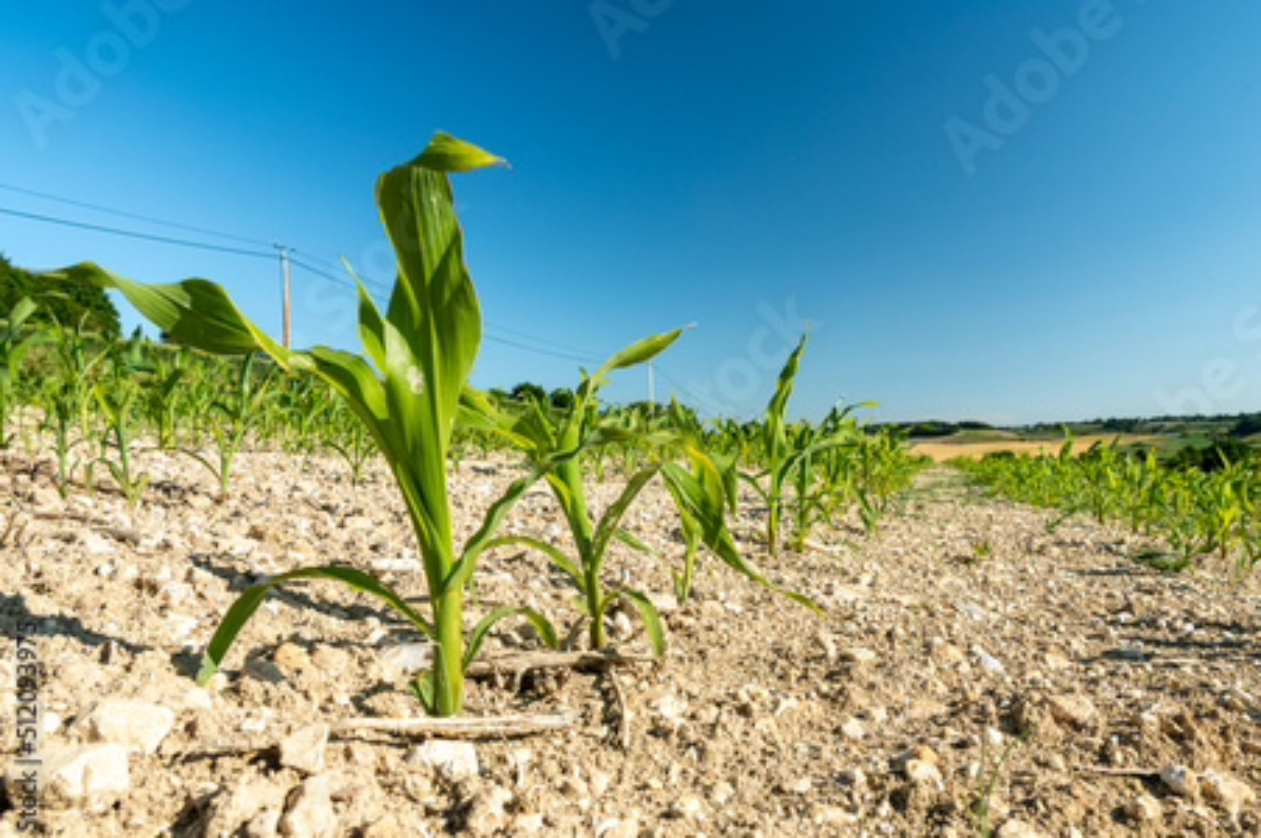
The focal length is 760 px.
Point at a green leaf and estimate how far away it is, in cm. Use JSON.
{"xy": [286, 576], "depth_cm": 40.0}
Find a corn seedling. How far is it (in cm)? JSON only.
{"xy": [233, 423], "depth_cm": 103.3}
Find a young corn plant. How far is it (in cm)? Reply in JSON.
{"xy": [381, 398], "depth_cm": 40.7}
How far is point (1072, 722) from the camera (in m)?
0.476
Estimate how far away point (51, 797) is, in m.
0.327
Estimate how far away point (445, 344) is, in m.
0.403
